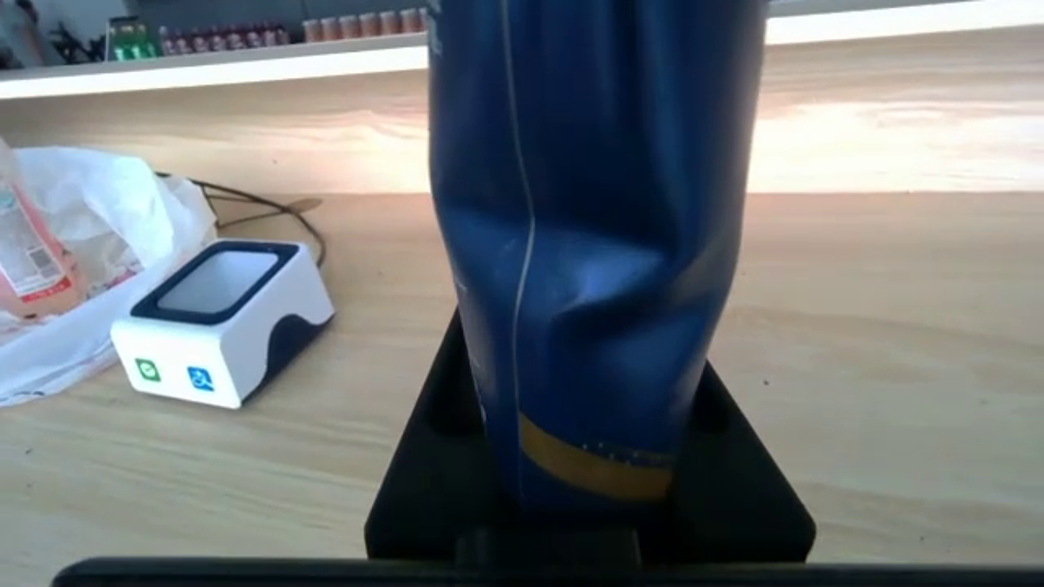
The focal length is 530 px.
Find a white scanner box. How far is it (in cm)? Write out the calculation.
Location: (230, 318)
Edges: (142, 392), (311, 256)
Size in pixels = √((311 - 142)² + (392 - 256)²) = 217 px
Physical size ≈ 14.1 cm
Depth = focal length × physical size / size in pixels = 530 × 14.1 / 217 = 34.4 cm
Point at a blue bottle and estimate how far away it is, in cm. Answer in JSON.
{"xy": [596, 90], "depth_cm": 4.5}
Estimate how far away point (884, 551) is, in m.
0.226
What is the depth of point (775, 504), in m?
0.068
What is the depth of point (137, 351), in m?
0.338
